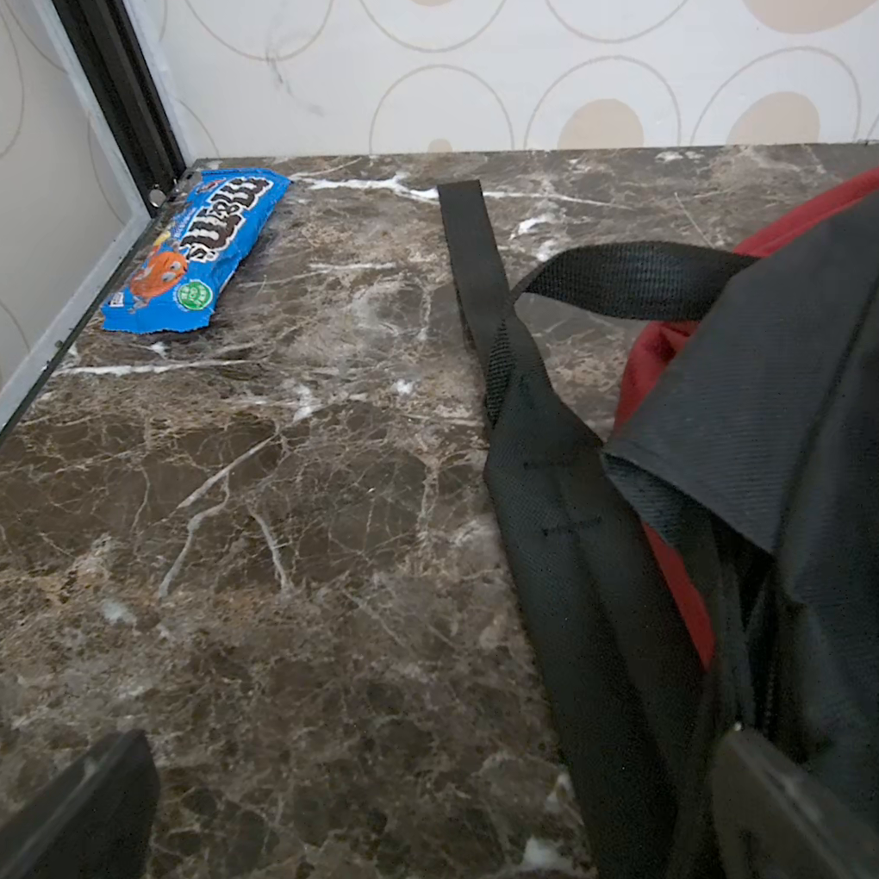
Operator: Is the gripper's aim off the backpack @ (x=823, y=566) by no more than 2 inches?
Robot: no
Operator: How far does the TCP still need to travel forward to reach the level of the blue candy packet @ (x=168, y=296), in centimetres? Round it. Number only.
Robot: 22
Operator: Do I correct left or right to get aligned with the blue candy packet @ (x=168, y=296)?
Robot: left
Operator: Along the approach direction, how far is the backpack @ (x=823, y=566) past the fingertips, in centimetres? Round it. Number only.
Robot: 4
